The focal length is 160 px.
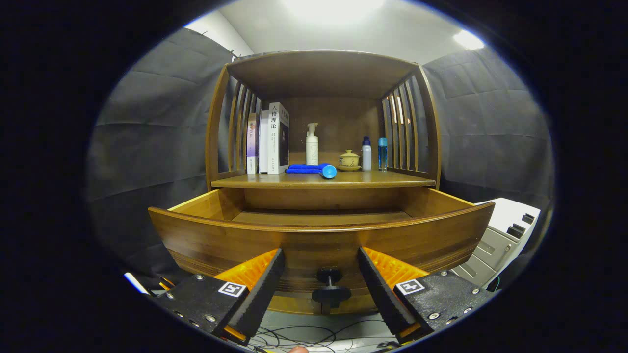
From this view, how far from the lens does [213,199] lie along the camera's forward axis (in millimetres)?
299

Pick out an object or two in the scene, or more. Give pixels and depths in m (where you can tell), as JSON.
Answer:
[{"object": "small lidded pot", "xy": [349, 160], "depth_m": 0.530}, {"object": "white appliance", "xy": [505, 233]}, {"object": "white pump bottle", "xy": [312, 144], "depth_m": 0.537}, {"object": "countertop", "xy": [322, 182], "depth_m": 0.323}, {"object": "folded blue cloth", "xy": [305, 166], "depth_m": 0.512}]

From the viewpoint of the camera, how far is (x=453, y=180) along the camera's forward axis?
0.86m

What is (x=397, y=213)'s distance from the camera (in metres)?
0.43

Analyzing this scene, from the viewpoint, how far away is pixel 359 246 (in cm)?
13.7

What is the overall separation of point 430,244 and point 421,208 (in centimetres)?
23.6

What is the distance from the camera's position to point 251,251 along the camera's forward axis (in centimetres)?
13.9

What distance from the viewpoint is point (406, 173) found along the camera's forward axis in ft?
1.46

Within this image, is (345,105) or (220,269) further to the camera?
(345,105)

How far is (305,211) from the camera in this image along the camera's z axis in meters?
0.46

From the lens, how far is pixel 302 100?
604 mm

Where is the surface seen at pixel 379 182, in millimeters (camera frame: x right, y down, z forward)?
(128, -2, 321)

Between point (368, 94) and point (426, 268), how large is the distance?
679mm

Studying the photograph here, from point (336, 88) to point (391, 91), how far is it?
21.4cm

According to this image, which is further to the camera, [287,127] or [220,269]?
[287,127]

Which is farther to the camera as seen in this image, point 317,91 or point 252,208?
point 317,91

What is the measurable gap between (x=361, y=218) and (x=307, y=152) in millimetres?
310

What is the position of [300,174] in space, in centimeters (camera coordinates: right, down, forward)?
(-4.8, -2.7, 45.7)
